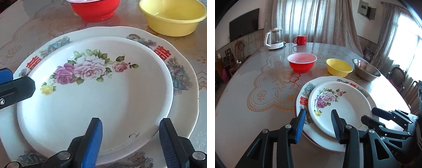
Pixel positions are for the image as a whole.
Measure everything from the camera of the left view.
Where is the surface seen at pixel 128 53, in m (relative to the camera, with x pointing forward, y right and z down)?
(0.197, 0.028, -0.035)

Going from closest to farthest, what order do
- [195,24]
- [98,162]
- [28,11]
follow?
[98,162] < [195,24] < [28,11]

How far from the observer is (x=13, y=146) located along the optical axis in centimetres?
13.2

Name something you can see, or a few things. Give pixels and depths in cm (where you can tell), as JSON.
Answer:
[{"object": "small rose-patterned plate", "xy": [99, 93], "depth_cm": 18.4}, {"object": "red bowl", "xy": [95, 0]}, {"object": "yellow bowl", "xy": [172, 13], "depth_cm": 29.1}]

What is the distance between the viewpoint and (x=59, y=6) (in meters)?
0.416

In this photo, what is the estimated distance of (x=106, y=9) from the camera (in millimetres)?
295

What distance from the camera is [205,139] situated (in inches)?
5.65

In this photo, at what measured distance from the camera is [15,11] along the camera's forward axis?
48.1 cm

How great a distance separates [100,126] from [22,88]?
73mm

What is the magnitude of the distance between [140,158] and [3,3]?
289.3 centimetres

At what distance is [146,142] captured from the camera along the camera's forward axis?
0.119 meters

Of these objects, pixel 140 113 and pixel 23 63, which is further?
pixel 23 63

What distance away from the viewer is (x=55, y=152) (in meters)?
0.126

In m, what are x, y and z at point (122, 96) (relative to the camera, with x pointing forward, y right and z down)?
(0.175, 0.019, 0.013)

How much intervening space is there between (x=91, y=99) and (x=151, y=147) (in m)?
0.084

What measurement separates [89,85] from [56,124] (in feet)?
0.187

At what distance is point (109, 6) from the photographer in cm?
29.1

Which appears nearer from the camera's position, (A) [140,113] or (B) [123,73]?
(A) [140,113]
